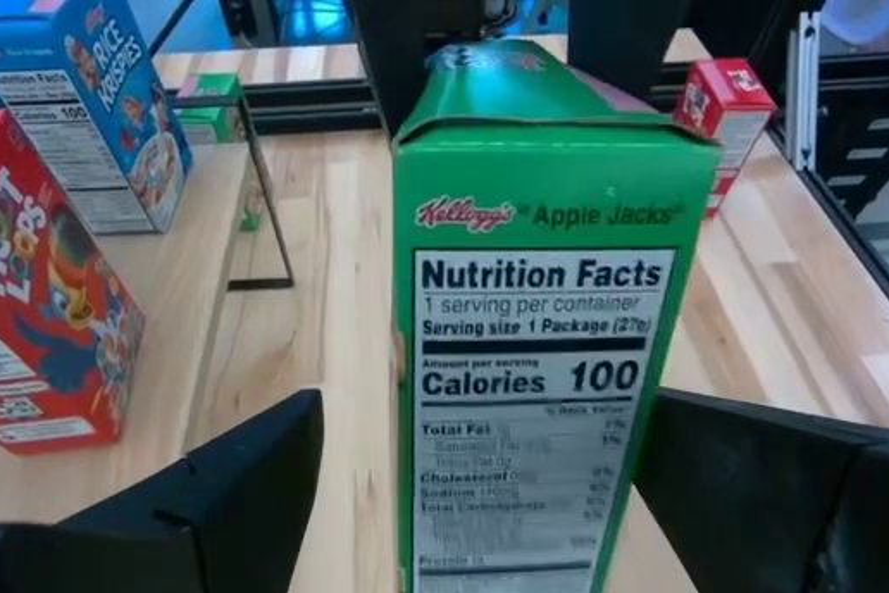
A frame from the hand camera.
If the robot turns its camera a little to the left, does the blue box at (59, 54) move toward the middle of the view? Yes
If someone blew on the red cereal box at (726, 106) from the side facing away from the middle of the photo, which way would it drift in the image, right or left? Left
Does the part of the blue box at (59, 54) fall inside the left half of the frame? Yes
